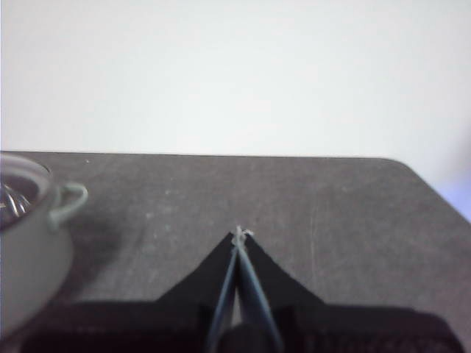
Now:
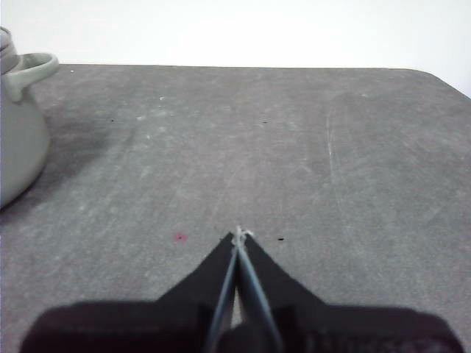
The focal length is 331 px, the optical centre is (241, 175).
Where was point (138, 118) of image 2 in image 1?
[147, 216]
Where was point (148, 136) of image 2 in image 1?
[155, 236]
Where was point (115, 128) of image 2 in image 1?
[126, 227]
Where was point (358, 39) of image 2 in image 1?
[339, 134]
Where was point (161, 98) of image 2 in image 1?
[167, 192]
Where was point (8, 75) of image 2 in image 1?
[50, 214]
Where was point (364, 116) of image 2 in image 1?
[343, 213]
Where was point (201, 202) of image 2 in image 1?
hidden
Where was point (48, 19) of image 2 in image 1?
[69, 116]
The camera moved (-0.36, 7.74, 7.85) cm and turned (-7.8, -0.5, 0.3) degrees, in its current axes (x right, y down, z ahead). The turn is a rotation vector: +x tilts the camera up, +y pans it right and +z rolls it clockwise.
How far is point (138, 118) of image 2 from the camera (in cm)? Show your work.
Match in image 1: (147, 216)
Lens distortion: small
Without the rotation = (147, 216) rotated by (7.8, 0.5, -0.3) degrees = (151, 171)
Parallax in y = 171 - 118 = 53 px
Pixels from centre = 171 - 175 = -4 px
Depth = (focal length * move down - pixels from centre * move ahead) / parallax = (331 * 7.74 - (-4) * 7.85) / 53 = (2561.94 - (-31.4)) / 53 = 2593.34 / 53 = 48.9 cm
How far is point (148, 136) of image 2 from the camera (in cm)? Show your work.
Match in image 1: (155, 236)
Lens distortion: small
Without the rotation = (155, 236) rotated by (7.8, 0.5, -0.3) degrees = (160, 191)
Parallax in y = 191 - 136 = 55 px
Pixels from centre = 191 - 175 = 16 px
Depth = (focal length * move down - pixels from centre * move ahead) / parallax = (331 * 7.74 - 16 * 7.85) / 55 = (2561.94 - 125.6) / 55 = 2436.34 / 55 = 44.3 cm
